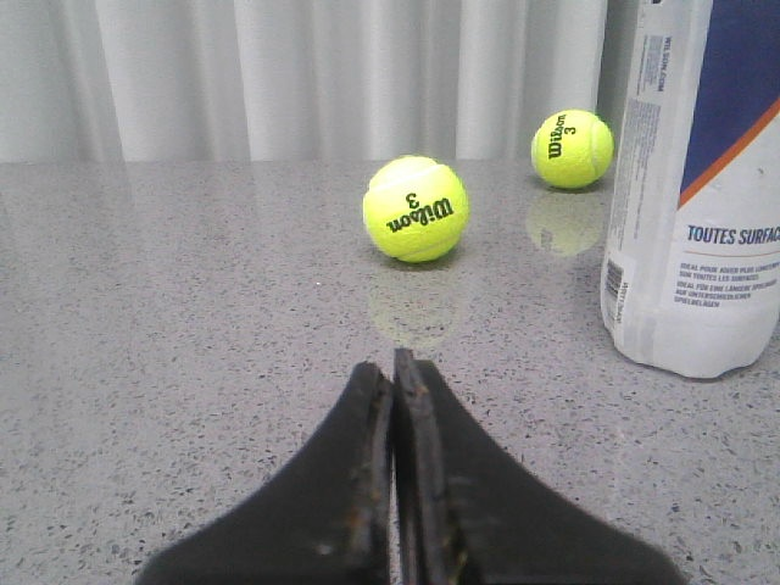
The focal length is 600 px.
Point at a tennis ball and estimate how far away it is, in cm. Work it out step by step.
Pixel: (416, 200)
Opposite edges: (396, 257), (434, 161)
Span in pixels = sqrt((434 - 396)**2 + (257 - 161)**2) = 103 px
True span ~ 6.5 cm
Distance from the camera = focal length * true span / span in pixels = 600 * 6.5 / 103 = 37.9 cm
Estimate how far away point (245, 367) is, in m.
0.28
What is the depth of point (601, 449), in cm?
22.8
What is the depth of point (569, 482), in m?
0.21
